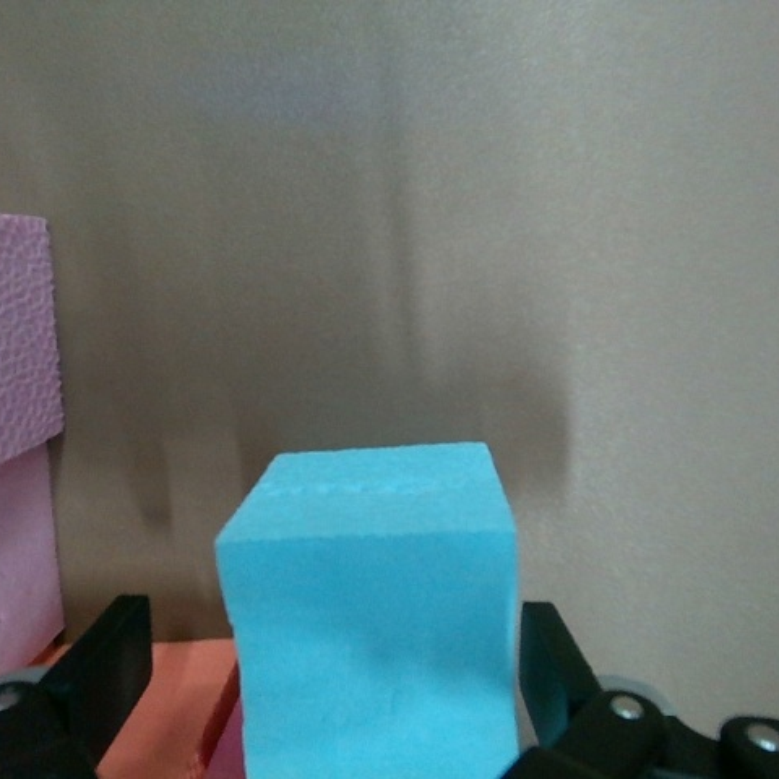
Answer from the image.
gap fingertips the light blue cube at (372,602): 5 cm
